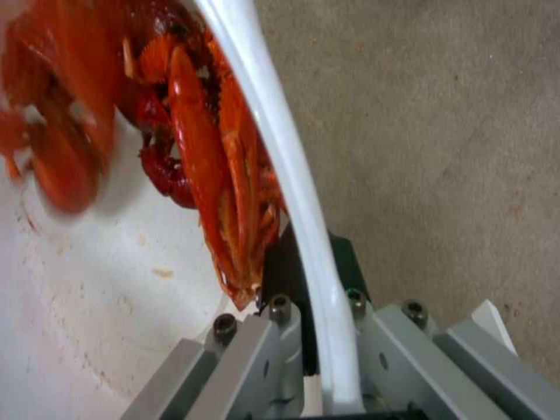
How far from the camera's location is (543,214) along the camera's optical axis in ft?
1.970

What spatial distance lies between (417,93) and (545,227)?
342 mm

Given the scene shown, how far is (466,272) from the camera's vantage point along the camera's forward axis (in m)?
0.651

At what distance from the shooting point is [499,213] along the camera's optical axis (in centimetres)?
61.9

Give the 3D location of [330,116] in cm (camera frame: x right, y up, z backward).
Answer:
(12.0, 17.1, -68.9)

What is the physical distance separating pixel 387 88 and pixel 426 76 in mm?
81

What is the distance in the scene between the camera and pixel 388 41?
2.053ft

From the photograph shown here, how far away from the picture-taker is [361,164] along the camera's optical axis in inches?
26.71

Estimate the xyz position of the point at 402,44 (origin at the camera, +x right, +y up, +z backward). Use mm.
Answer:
(265, 273, -620)

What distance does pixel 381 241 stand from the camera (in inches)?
27.07

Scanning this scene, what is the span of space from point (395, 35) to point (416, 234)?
33.9 centimetres

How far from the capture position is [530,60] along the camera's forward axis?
56.8 centimetres

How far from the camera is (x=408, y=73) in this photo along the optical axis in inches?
24.64

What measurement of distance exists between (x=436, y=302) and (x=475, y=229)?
153 millimetres

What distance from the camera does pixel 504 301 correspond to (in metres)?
0.642

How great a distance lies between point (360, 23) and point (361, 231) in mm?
359

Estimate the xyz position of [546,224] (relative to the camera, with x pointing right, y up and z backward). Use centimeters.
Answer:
(56.4, -2.3, -60.3)

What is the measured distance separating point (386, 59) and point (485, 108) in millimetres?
220
